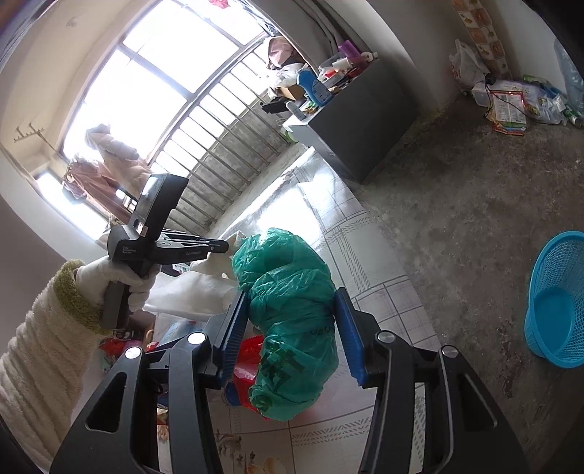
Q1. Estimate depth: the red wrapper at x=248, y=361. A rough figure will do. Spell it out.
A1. two hundred thirteen millimetres

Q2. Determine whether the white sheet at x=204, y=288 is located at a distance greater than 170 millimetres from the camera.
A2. yes

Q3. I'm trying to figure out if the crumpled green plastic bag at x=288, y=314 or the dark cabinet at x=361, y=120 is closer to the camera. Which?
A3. the crumpled green plastic bag

